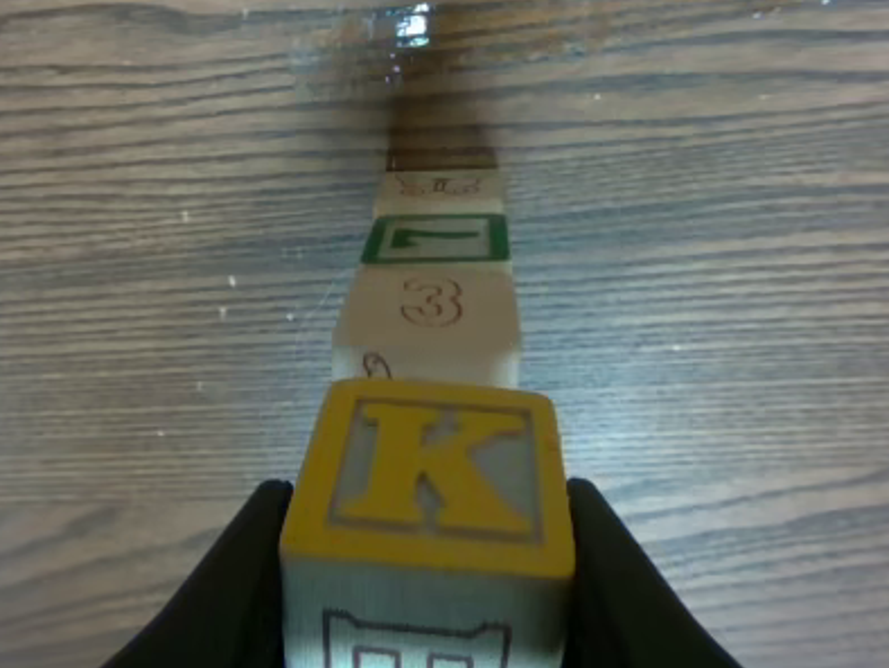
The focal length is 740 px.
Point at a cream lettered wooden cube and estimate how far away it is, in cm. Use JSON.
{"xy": [427, 547], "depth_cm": 7.5}
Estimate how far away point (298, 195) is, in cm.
20.2
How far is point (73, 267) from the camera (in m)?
0.216
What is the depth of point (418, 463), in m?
0.084
